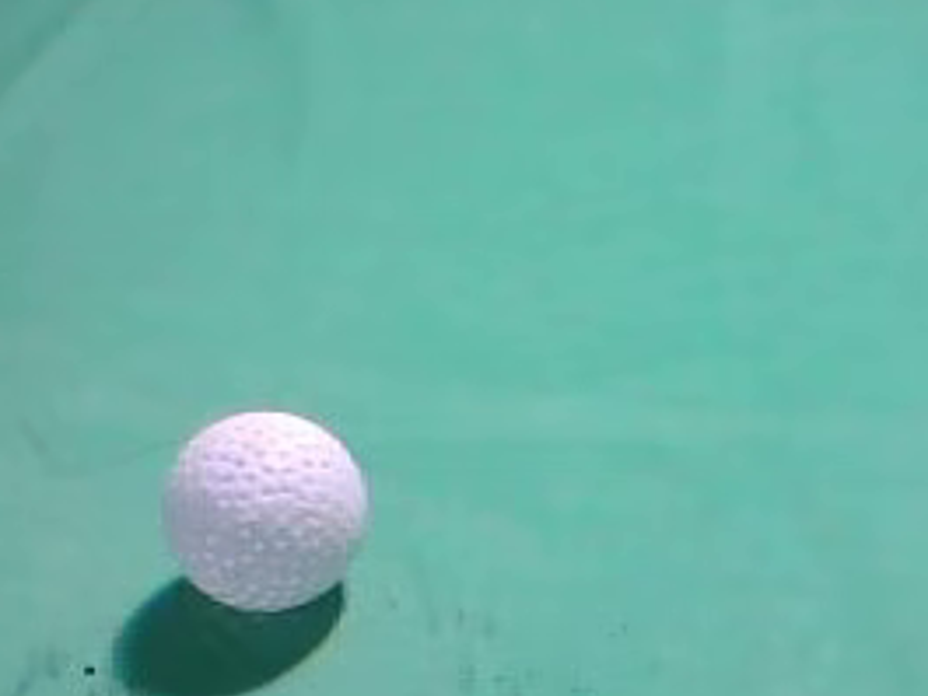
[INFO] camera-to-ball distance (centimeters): 32
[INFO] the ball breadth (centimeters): 4
